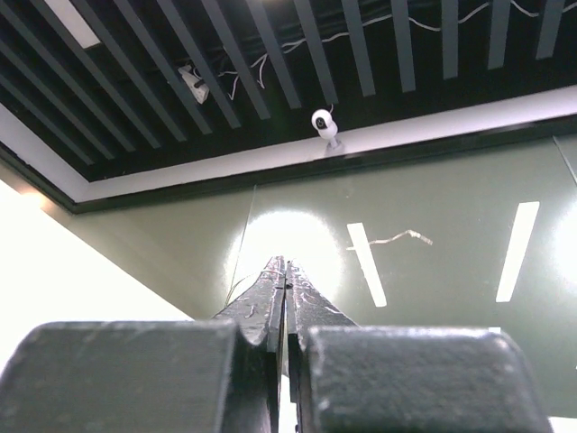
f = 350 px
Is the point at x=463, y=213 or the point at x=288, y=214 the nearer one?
The point at x=463, y=213
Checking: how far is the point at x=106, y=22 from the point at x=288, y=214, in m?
About 0.97 m
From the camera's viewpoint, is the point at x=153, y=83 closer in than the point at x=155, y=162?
Yes
